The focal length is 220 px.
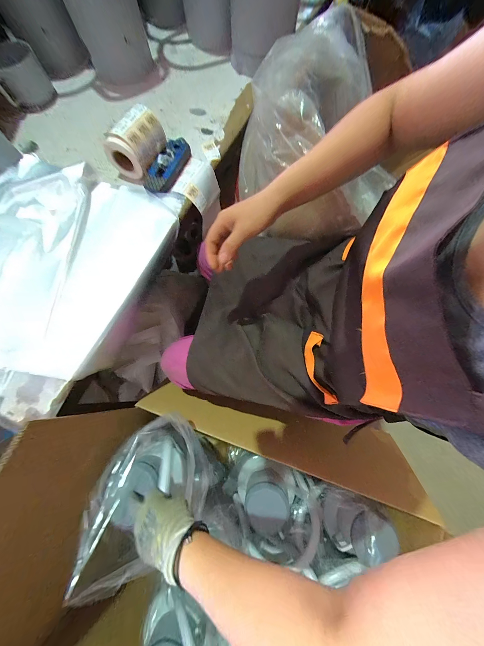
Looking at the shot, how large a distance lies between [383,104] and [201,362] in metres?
0.495

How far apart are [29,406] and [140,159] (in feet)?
1.611

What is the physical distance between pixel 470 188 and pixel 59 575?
3.528ft

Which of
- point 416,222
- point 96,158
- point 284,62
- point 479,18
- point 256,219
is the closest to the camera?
point 416,222

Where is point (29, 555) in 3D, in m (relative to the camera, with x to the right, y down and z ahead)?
(-0.544, 0.593, 0.570)

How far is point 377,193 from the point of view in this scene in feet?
2.559

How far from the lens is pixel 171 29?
609mm

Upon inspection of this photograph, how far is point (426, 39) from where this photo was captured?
2.720 ft

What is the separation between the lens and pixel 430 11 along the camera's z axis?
78.6 centimetres

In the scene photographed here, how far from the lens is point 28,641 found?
48.0 cm

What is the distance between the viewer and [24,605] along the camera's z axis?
515 millimetres

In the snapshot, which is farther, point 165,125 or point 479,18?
point 479,18

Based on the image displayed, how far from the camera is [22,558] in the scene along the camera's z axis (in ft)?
1.841

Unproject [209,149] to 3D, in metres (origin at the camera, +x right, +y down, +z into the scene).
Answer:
(-0.077, -0.411, 0.529)

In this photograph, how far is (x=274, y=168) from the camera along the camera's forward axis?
45.9cm

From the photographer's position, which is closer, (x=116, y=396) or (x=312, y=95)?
(x=312, y=95)

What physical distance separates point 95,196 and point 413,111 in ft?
1.817

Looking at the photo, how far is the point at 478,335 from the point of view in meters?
0.156

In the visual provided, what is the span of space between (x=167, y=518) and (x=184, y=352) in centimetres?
28.3

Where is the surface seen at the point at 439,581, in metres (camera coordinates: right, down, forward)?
(0.126, 0.166, 0.143)

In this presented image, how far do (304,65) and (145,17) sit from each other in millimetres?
380

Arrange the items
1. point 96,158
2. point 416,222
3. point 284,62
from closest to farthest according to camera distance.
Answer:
point 416,222, point 284,62, point 96,158

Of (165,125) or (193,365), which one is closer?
(193,365)
